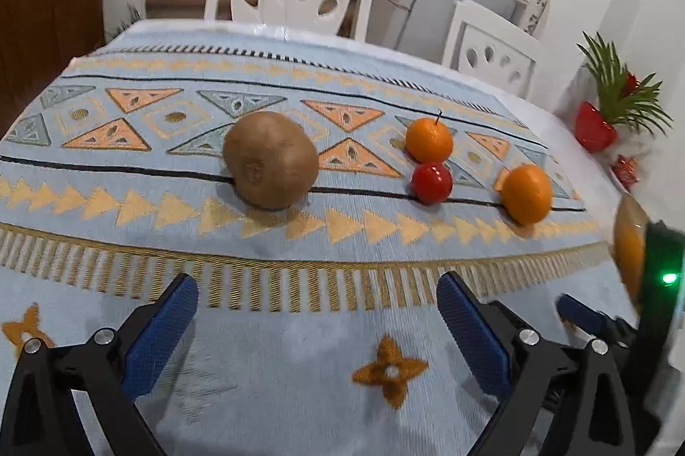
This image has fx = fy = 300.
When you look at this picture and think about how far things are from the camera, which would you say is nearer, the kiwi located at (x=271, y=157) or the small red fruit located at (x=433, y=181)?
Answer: The kiwi, by the look of it.
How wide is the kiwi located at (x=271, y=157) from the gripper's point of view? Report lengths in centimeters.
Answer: Around 5.1 cm across.
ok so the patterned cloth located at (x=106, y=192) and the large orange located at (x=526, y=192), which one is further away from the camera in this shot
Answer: Looks like the large orange.
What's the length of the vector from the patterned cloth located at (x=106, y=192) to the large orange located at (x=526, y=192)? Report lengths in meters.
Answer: Approximately 0.332 m.
